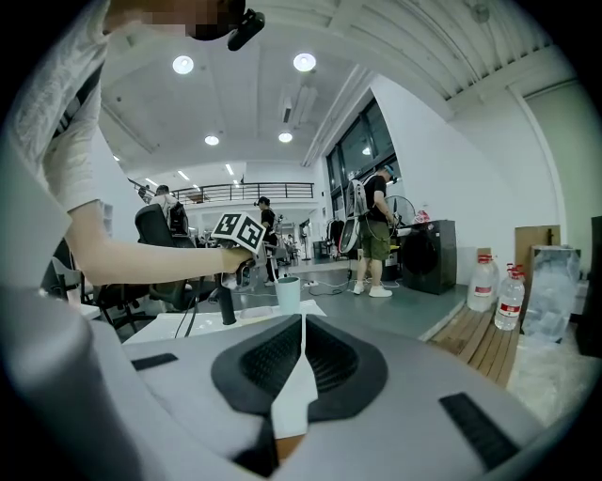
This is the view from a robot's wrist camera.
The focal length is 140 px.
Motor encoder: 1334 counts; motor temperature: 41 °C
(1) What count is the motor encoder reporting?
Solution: The motor encoder is reporting 1334 counts.
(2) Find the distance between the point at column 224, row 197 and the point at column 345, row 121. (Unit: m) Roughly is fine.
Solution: roughly 6.0 m
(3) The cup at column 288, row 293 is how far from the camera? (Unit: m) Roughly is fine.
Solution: roughly 0.4 m
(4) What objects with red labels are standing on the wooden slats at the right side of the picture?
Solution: Large plastic bottles
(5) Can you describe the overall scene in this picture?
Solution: A wide-angle view shows a bright indoor workspace with white walls, round ceiling lights and several people standing in the background. In the foreground are pale gripper parts with black ridged pads, and an arm reaches in from the left holding a device with a black-and-white marker cube. Large plastic bottles stand on a wooden slatted surface to the right.
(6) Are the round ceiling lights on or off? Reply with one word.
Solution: On
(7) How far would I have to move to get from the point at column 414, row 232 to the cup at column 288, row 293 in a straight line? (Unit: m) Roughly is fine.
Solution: roughly 1.8 m
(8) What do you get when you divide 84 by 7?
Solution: 12
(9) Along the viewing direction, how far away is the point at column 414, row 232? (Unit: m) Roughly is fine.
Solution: roughly 1.5 m
